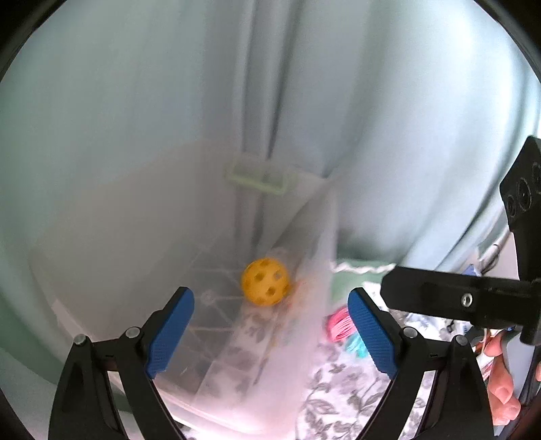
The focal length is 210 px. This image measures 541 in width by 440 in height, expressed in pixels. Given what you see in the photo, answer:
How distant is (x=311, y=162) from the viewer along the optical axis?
40.0 cm

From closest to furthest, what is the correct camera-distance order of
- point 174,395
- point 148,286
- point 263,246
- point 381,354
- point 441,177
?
point 381,354
point 174,395
point 441,177
point 148,286
point 263,246

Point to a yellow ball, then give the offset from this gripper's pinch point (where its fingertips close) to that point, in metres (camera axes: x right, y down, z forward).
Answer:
[265,281], offset (-0.003, 0.056, 0.228)

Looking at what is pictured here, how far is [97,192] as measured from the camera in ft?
0.81

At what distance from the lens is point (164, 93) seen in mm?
296

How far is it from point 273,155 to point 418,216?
13.50 inches

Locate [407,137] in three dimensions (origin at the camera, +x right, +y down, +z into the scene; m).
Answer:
(0.252, -0.168, 0.285)

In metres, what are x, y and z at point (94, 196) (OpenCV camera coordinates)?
(-0.275, -0.054, 0.242)

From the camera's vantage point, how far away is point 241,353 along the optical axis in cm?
32.6

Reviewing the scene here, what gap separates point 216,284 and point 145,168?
0.945ft

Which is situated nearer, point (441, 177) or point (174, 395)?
point (174, 395)

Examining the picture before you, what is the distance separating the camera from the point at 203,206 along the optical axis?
1.778 feet

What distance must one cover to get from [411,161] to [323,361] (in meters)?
0.41

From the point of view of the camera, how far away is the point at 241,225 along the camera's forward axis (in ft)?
1.78

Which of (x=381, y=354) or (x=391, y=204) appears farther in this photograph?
(x=391, y=204)

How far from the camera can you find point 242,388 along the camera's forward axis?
0.27 metres

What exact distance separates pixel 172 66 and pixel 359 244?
0.55m

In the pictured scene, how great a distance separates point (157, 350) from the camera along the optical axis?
0.07 metres

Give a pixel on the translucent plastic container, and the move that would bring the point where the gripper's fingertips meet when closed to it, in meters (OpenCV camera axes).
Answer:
(142, 237), offset (-0.266, -0.021, 0.252)
